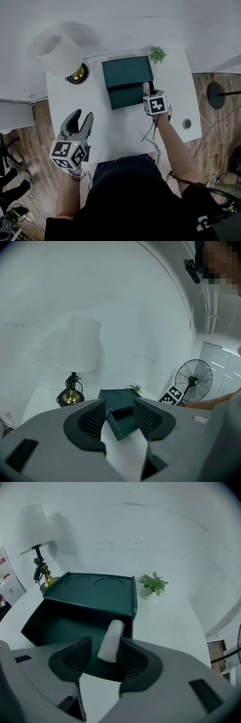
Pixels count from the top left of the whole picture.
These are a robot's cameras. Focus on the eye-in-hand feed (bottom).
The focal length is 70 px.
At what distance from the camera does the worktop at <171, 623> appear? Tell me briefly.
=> In this image, the depth of the worktop at <171, 623> is roughly 0.235 meters.
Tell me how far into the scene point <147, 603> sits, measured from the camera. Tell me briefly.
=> From the viewpoint of this photo, point <147, 603> is 0.265 meters away.
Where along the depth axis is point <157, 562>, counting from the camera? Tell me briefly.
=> From the viewpoint of this photo, point <157, 562> is 0.234 meters away.
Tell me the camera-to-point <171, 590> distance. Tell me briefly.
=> Point <171, 590> has a depth from the camera of 0.292 meters.
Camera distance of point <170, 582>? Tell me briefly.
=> Seen from the camera, point <170, 582> lies at a depth of 0.275 meters.
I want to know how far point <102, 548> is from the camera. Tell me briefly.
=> Point <102, 548> is at a depth of 0.221 meters.
